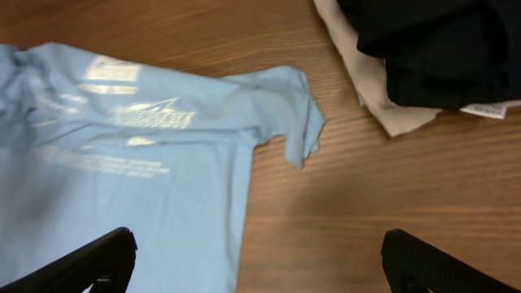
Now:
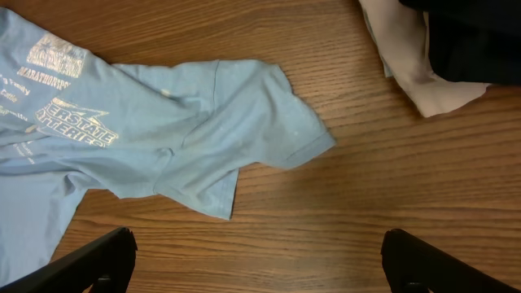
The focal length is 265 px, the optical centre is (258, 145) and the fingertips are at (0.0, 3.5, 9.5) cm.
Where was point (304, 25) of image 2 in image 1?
[296, 64]
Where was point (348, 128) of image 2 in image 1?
[332, 146]
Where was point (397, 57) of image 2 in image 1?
[367, 89]
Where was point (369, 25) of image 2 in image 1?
[345, 65]
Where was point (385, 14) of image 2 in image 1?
[356, 57]
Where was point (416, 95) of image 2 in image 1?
[383, 119]
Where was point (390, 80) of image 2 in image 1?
[364, 108]
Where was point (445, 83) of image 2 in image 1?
[403, 109]
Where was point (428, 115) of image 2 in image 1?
[394, 135]
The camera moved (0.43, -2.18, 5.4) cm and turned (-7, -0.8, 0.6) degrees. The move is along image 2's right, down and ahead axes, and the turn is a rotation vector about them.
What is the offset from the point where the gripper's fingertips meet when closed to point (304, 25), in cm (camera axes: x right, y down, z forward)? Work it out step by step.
Same point in image 1: (296, 64)
Lens distortion: small
Without the rotation = (296, 64) rotated by (7, 0.8, -0.6) degrees = (301, 26)
Parallax in x = 301 - 304 = -3 px, too small to triangulate
Depth by eye ≈ 27.5 cm
Right of the camera = (x - centre x) · depth / focal length = (304 - 258) · 27.5 / 265 = 4.8 cm
Down from the camera = (y - centre y) · depth / focal length = (25 - 145) · 27.5 / 265 = -12.5 cm
Offset = (right, down, depth) - fingertips = (4.8, -12.5, 27.5) - (0.0, 3.5, 9.5) = (4.8, -16.0, 18.0) cm
Between the fingers? no
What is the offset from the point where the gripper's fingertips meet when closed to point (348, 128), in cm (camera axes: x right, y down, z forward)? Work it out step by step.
Same point in image 1: (332, 146)
Lens distortion: small
Without the rotation = (332, 146) rotated by (7, 0.8, -0.6) degrees = (336, 113)
Parallax in y = 113 - 128 = -15 px
Pixels from centre = 113 - 145 = -32 px
Depth = (focal length · move down - pixels from centre · move ahead) / parallax = (265 · (-2.18) - (-32) · 5.4) / (-15) = (-577.7 - (-172.8)) / (-15) = -404.9 / (-15) = 27.0 cm
Right of the camera = (x - centre x) · depth / focal length = (348 - 258) · 27.0 / 265 = 9.2 cm
Down from the camera = (y - centre y) · depth / focal length = (128 - 145) · 27.0 / 265 = -1.7 cm
Offset = (right, down, depth) - fingertips = (9.2, -1.7, 27.0) - (0.0, 3.5, 9.5) = (9.2, -5.2, 17.5) cm
Between the fingers? no
